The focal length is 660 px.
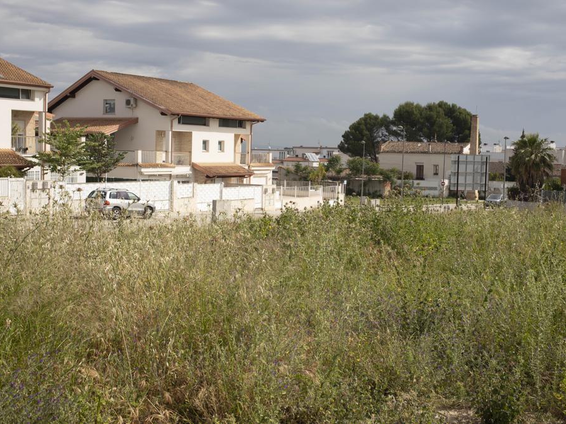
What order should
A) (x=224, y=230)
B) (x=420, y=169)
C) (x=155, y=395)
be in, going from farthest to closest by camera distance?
(x=420, y=169) → (x=224, y=230) → (x=155, y=395)

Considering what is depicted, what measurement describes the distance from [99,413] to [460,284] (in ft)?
14.5

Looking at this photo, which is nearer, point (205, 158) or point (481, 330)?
point (481, 330)

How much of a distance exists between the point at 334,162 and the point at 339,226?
203 ft

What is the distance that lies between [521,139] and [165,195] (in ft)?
97.7

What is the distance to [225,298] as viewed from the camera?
5935 mm

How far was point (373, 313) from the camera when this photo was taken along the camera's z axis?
6522mm

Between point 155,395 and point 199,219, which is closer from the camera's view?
point 155,395

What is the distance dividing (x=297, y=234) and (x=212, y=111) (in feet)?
119

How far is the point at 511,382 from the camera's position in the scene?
4.85m

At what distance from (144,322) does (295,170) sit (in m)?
64.1

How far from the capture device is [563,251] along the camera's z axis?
33.4ft

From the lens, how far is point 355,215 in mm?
12490

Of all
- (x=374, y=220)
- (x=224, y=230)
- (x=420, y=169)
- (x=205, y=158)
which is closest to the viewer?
(x=224, y=230)

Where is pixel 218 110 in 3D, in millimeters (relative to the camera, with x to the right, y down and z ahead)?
(-4469, -7021, 46040)

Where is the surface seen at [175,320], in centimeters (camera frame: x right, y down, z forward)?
(-93, 93, 570)

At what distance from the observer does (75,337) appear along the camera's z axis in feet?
17.9

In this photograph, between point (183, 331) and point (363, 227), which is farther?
point (363, 227)

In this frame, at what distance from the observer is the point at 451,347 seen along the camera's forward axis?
5618 millimetres

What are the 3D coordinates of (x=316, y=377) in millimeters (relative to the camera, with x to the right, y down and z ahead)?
(258, 1268, 5089)

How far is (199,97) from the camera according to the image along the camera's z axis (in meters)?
47.5

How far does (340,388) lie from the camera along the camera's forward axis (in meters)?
4.96

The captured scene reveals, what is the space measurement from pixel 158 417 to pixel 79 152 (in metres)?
32.1
